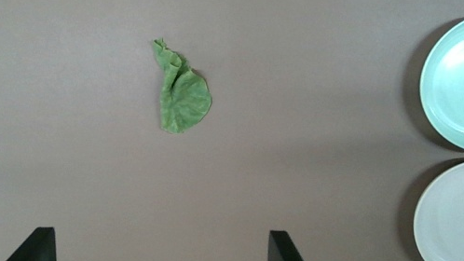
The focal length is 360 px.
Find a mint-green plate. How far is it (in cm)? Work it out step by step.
Location: (450, 75)
Opposite edges: (450, 30), (450, 141)
Size in pixels = 141 − 30 = 111 px
True size ≈ 15.6 cm
Depth = focal length × true size / size in pixels = 360 × 15.6 / 111 = 50.6 cm
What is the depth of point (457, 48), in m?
0.510
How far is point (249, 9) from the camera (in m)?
0.545
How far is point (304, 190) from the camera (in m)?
0.564
